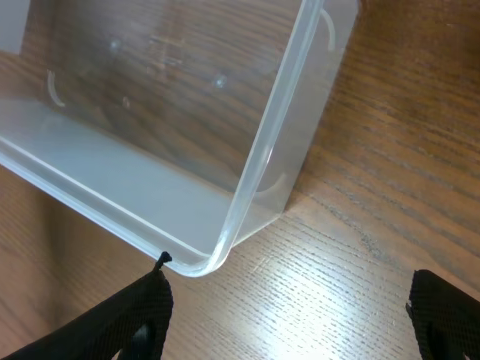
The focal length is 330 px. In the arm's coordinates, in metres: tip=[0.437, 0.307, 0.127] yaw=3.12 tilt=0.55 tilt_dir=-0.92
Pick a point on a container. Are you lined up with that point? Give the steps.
Container: pixel (149, 99)
Going straight down, the gripper lands at: (359, 228)
Error right in the picture ≈ -0.180 m
Error up in the picture ≈ 0.100 m
Picture right, in the arm's axes = (cos(yaw), sin(yaw)) = (cos(3.12), sin(3.12)) = (-1.000, 0.022)
Picture up, in the arm's axes = (-sin(yaw), cos(yaw)) = (-0.022, -1.000)
Move = error right * picture right + error up * picture up = -0.180 * (-1.000, 0.022) + 0.100 * (-0.022, -1.000) = (0.178, -0.104) m
Target = tip + move = (0.437, 0.307) + (0.178, -0.104) = (0.615, 0.203) m
Length of the move = sqrt(0.178^2 + (-0.104)^2) = 0.206 m
Lined up (within 0.02 m)? 0.206 >= 0.02, so no
